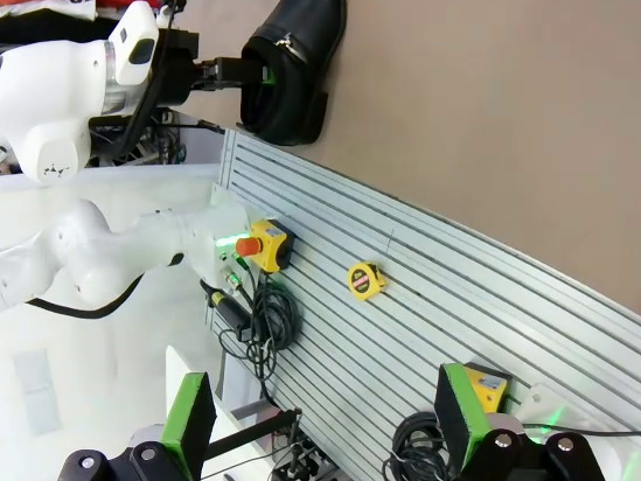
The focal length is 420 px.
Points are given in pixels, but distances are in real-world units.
- Distance (the spot at x=251, y=48, the spot at x=211, y=153): 244.9 centimeters
- Distance (the spot at x=224, y=33, the spot at x=419, y=236): 48.9 centimeters
- Distance (the spot at x=232, y=27, the spot at x=50, y=439): 232.7 centimeters
- the spot at x=211, y=153 depth estimate: 281.5 centimeters
- nearer item, the spot at x=251, y=48 vs the spot at x=224, y=33: The spot at x=251, y=48
- the spot at x=44, y=461 observed depth: 185.1 centimeters
- distance camera to the spot at x=232, y=27: 66.7 centimeters
- viewer distance to the spot at x=50, y=439: 184.9 centimeters
